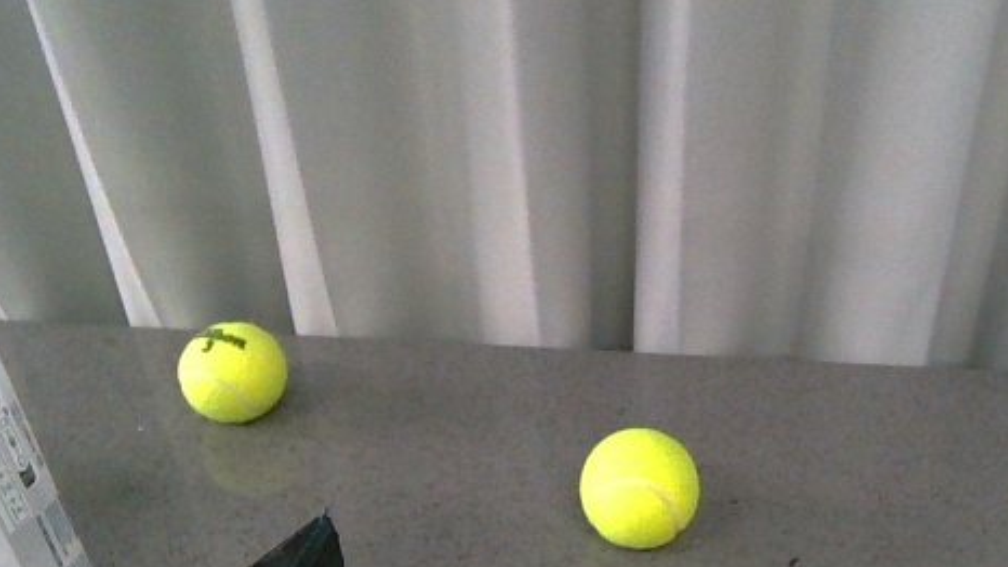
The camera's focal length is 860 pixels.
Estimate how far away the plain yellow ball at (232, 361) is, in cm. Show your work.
True span ≈ 6.7 cm
Edge pixels: (232, 323), (232, 423)
Apparent span = 423 − 323 = 100 px
Distance = focal length × true span / apparent span = 860 × 6.7 / 100 = 57.6 cm
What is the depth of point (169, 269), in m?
0.698
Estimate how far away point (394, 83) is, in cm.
62.6
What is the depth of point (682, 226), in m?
0.625
